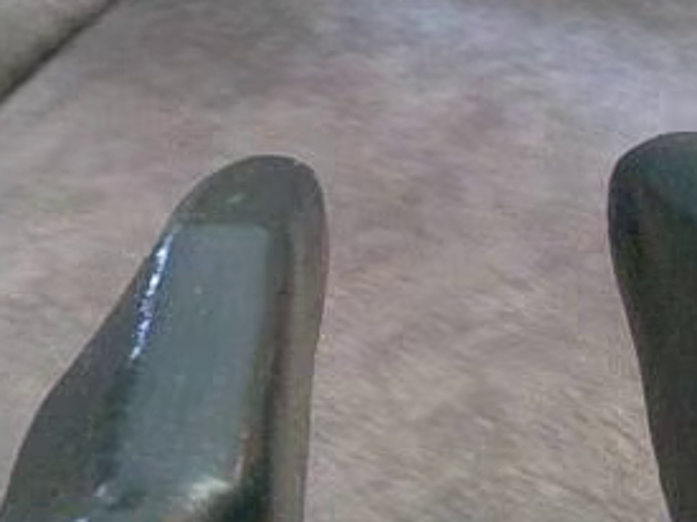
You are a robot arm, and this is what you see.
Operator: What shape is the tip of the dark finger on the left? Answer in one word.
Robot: Rounded
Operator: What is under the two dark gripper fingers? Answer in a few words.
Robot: A fuzzy, greyish-brown surface
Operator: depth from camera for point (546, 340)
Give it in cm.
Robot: 28.6
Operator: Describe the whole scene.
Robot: Two dark gripper fingers with rounded tips reach into view over a soft, fuzzy greyish-brown surface. The left finger has a shiny, flat grey face, and the right one is partly cut off by the edge of the photo. Nothing is held between them, and a dark line crosses the top left corner.
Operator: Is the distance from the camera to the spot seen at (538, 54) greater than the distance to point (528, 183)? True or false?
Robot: true
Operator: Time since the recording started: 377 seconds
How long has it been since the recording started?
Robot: It has been 377 seconds since the recording started.
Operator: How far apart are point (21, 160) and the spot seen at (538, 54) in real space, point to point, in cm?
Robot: 20.1
